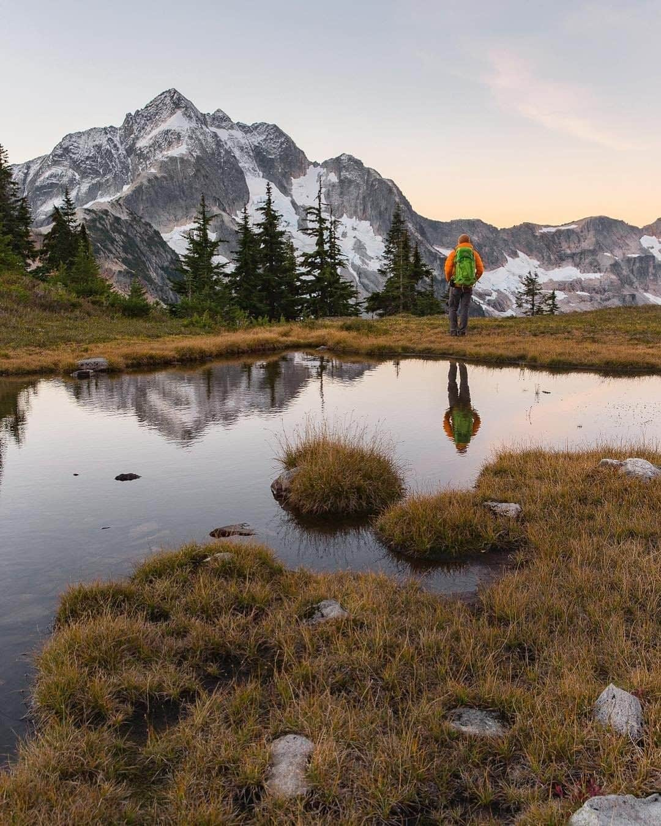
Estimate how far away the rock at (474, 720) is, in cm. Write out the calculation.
Edges: (448, 719), (506, 727)
Real size: about 38.6 cm
Apparent size = sqrt((506 - 448)^2 + (727 - 719)^2) = 59 px
Focal length: about 550 px
Distance from the camera = focal length * real size / apparent size = 550 * 38.6 / 59 = 359.8 cm
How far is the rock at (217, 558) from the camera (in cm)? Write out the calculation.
Edges: (203, 559), (232, 556)
Real size: about 31.4 cm
Apparent size = sqrt((232 - 203)^2 + (559 - 556)^2) = 29 px
Distance from the camera = focal length * real size / apparent size = 550 * 31.4 / 29 = 595.5 cm
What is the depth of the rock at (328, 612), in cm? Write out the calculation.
Edges: (308, 620), (347, 613)
Real size: about 36.0 cm
Apparent size = sqrt((347 - 308)^2 + (620 - 613)^2) = 40 px
Distance from the camera = focal length * real size / apparent size = 550 * 36.0 / 40 = 495.0 cm
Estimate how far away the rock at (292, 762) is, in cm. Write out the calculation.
Edges: (293, 734), (286, 797)
Real size: about 37.7 cm
Apparent size = sqrt((293 - 286)^2 + (797 - 734)^2) = 63 px
Distance from the camera = focal length * real size / apparent size = 550 * 37.7 / 63 = 329.1 cm
